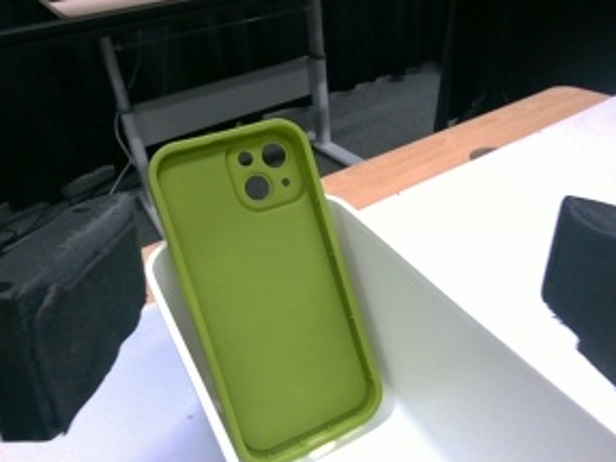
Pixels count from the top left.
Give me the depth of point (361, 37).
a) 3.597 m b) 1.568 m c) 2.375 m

c

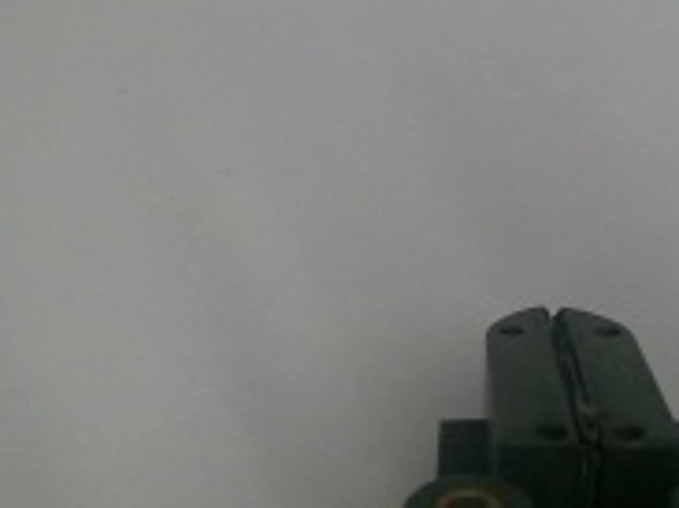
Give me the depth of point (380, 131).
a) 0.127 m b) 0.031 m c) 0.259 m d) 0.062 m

a

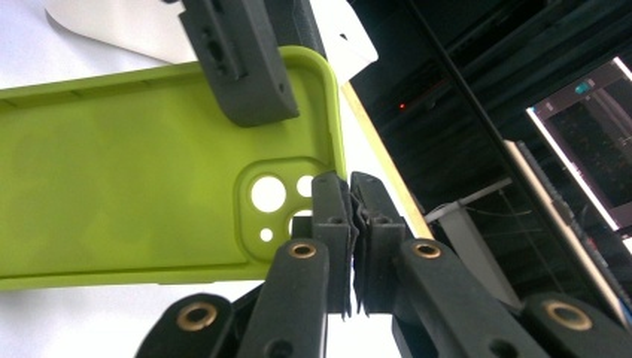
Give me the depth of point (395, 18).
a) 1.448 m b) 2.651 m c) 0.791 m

a

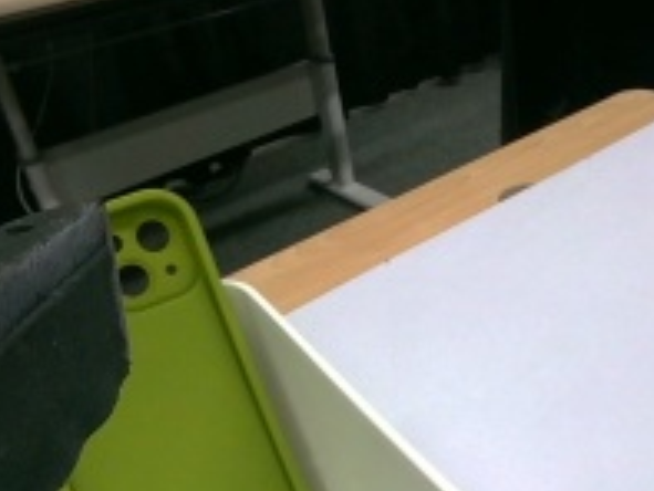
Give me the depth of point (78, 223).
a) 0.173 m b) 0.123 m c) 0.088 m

c

